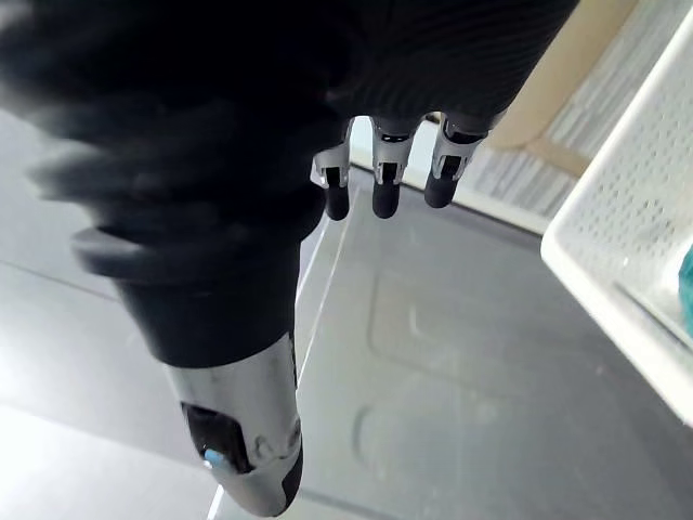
- the camera and the basket wall at (x=633, y=255) less than 15 cm apart?
- no
- the camera and the point at (x=302, y=482) less than 53 cm apart?
- yes
- the camera and the point at (x=127, y=159) less than 3 cm apart?
- no
- the camera and the point at (x=144, y=273) less than 10 cm apart?
- yes
- the camera and the point at (x=270, y=296) less than 10 cm apart?
- yes
- the camera and the point at (x=318, y=315) less than 29 cm apart?
- no
